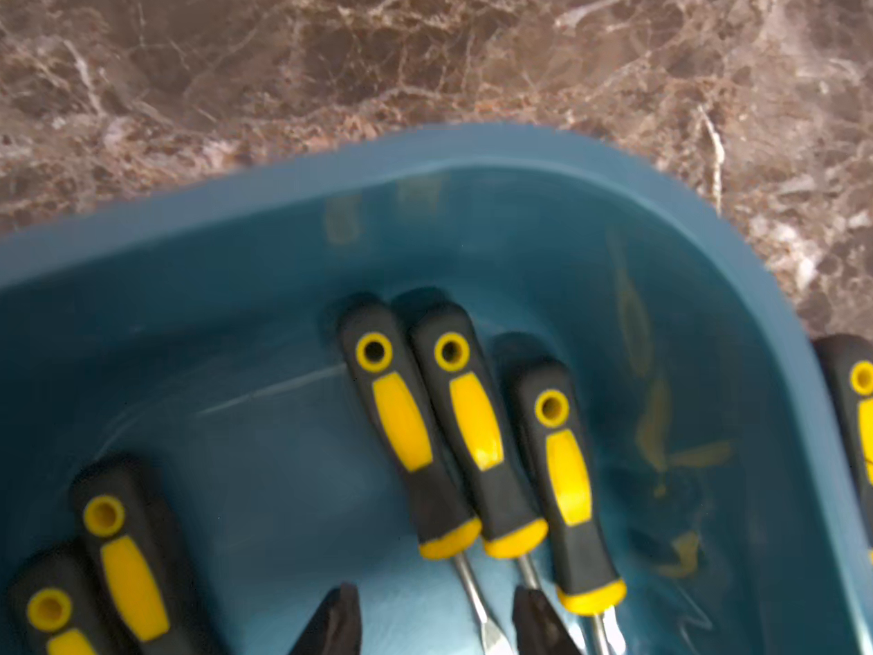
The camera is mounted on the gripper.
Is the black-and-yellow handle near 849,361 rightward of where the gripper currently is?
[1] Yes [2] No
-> 1
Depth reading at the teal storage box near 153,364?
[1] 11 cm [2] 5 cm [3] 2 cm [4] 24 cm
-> 1
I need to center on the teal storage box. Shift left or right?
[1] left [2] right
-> 1
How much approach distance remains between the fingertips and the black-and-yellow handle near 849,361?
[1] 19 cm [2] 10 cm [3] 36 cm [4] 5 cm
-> 4
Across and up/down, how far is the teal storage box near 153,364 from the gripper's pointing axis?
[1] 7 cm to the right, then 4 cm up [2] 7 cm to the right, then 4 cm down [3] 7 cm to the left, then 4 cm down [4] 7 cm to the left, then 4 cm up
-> 4
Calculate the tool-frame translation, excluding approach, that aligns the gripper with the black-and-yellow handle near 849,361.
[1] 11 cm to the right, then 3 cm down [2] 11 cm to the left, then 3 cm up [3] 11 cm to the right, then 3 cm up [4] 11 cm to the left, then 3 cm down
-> 3
